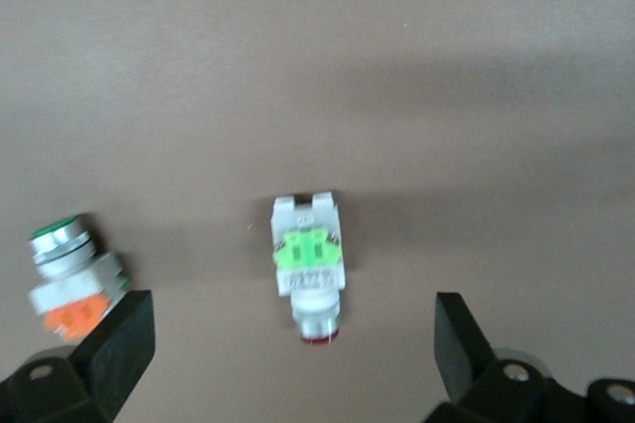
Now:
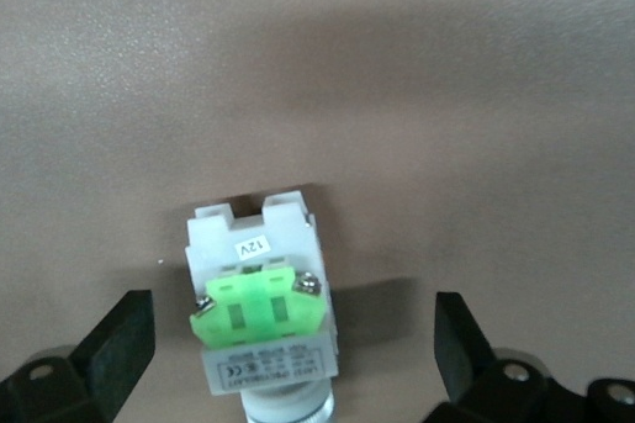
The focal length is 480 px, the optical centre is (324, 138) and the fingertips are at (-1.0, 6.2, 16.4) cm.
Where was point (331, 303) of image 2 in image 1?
[342, 252]
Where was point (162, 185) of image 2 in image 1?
[255, 184]
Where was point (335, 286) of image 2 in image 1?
[345, 246]
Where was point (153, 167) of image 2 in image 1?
[249, 171]
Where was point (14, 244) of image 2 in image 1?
[166, 213]
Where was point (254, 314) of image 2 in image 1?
[305, 252]
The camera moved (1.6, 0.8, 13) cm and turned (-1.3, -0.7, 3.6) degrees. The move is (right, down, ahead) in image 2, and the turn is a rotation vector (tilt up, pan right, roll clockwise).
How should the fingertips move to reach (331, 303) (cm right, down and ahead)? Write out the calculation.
Match in image 1: (342, 252)
Lens distortion: small
Corrected for the turn = (342, 252) rotated by (1.3, 0.7, -3.6) degrees = (355, 239)
Shift in y = 239 - 303 = -64 px
Pixels from centre = 239 - 138 = 101 px
Depth = (focal length · move down - pixels from centre · move ahead) / shift = (480 · 0.8 - 101 · 13) / (-64) = (384 - 1313) / (-64) = -929 / (-64) = 14.5 cm
Right of the camera = (x - centre x) · depth / focal length = (331 - 324) · 14.5 / 480 = 0.2 cm
Down from the camera = (y - centre y) · depth / focal length = (303 - 138) · 14.5 / 480 = 5.0 cm
Offset = (right, down, depth) - fingertips = (0.2, 5.0, 14.5) - (-1.0, 6.2, 16.4) = (1.2, -1.2, -1.9) cm
Between the fingers? maybe
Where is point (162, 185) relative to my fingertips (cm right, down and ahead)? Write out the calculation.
Match in image 1: (255, 184)
Lens distortion: small
Corrected for the turn = (255, 184) rotated by (1.3, 0.7, -3.6) degrees = (264, 177)
Shift in x = 264 - 162 = 102 px
Pixels from centre = 264 - 324 = -60 px
Depth = (focal length · move right - pixels from centre · move ahead) / shift = (480 · 1.6 - (-60) · 13) / 102 = (768 - (-780)) / 102 = 1548 / 102 = 15.2 cm
Right of the camera = (x - centre x) · depth / focal length = (162 - 324) · 15.2 / 480 = -5.1 cm
Down from the camera = (y - centre y) · depth / focal length = (185 - 138) · 15.2 / 480 = 1.5 cm
Offset = (right, down, depth) - fingertips = (-5.1, 1.5, 15.2) - (-1.0, 6.2, 16.4) = (-4.1, -4.7, -1.2) cm
Between the fingers? no
